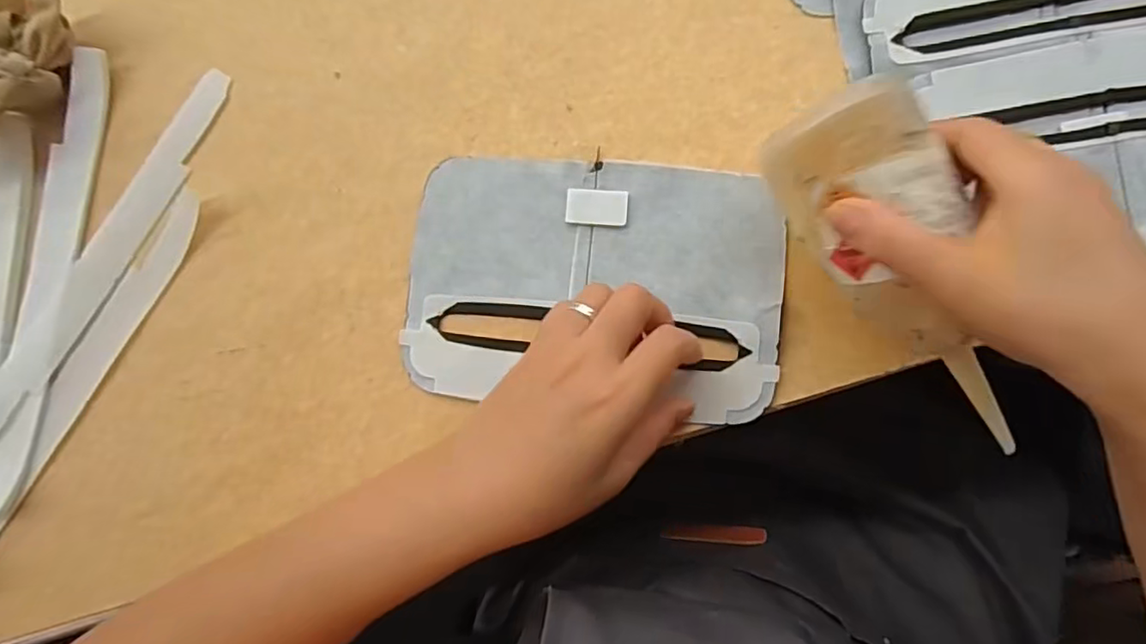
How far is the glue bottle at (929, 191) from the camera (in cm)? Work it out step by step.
Edge pixels: (810, 112), (1013, 453)
Physical size: about 16.5 cm
Size in the image = sqrt((1013 - 810)^2 + (453 - 112)^2) = 397 px
Focal length: about 610 px
Distance = focal length * physical size / size in the image = 610 * 16.5 / 397 = 25.4 cm
